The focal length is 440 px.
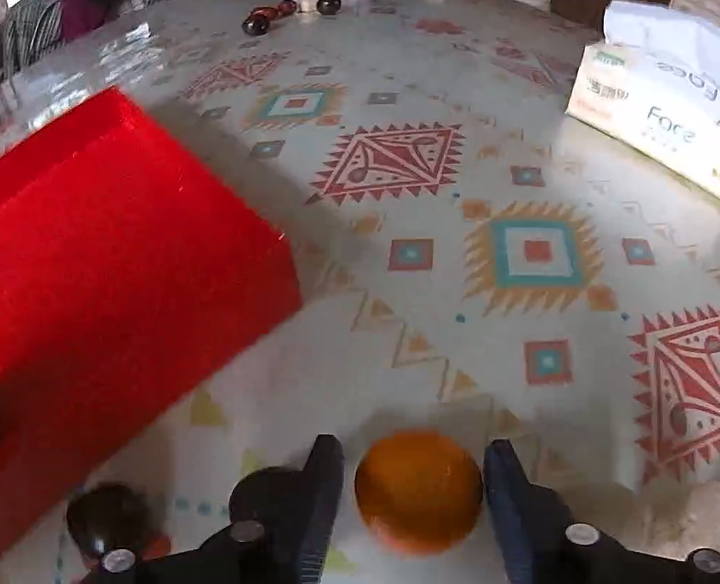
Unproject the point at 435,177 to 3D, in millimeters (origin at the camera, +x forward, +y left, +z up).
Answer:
(213, -37, 58)

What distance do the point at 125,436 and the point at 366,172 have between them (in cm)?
16.3

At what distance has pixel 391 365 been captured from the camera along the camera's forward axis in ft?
0.488

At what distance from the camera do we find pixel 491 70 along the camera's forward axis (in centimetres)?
30.5

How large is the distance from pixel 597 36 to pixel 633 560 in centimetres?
56.2

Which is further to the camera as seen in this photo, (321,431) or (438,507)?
(321,431)

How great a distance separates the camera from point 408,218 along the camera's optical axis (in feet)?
0.638

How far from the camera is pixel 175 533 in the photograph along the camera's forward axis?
114 millimetres

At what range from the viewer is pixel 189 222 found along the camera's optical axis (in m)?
0.194

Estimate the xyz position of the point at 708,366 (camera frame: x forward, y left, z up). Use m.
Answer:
(0.141, -0.148, -0.028)

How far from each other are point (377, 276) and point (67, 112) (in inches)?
9.76

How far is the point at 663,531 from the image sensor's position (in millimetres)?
86

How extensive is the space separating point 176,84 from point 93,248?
19.4cm

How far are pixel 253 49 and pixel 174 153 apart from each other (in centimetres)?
22.1

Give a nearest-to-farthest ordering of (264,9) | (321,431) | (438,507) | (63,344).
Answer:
(438,507), (321,431), (63,344), (264,9)

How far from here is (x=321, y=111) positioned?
0.260 meters

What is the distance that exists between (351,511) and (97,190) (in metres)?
0.223

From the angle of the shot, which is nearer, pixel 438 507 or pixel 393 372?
pixel 438 507

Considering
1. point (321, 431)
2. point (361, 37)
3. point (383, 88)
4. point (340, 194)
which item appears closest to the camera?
point (321, 431)

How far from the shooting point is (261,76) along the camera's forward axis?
0.996 feet

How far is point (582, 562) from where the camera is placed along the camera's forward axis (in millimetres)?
61

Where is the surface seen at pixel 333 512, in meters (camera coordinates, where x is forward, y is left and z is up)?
(0.097, 0.007, -0.053)

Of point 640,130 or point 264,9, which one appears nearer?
point 640,130
